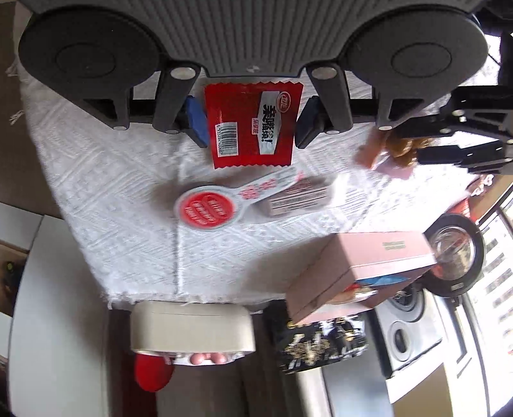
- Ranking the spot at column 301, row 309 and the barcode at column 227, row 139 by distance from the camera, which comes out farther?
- the spot at column 301, row 309
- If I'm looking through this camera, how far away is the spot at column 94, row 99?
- around 64 millimetres
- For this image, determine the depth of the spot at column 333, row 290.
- around 290 millimetres
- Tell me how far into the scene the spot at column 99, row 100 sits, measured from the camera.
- around 66 millimetres
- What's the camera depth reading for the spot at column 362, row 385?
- around 546 millimetres
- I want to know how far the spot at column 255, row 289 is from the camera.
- around 396 millimetres
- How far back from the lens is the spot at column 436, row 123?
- around 132 millimetres
